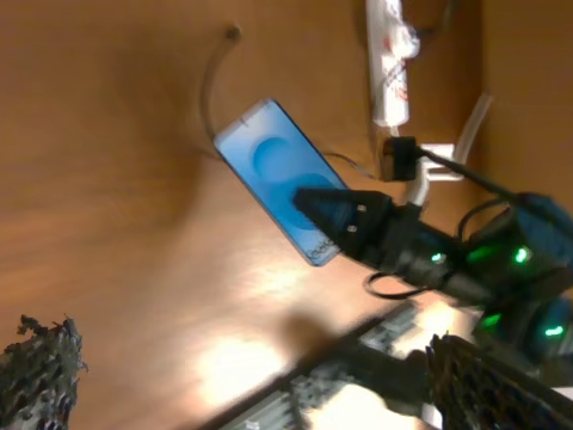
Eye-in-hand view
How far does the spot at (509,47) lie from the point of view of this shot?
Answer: About 83.6 centimetres.
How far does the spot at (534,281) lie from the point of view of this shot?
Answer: About 31.7 centimetres.
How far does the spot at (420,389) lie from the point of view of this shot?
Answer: About 51.8 centimetres.
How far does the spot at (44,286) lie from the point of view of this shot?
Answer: About 35.2 centimetres.
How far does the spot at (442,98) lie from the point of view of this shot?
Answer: About 80.0 centimetres.
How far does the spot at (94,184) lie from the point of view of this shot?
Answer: About 37.4 centimetres.
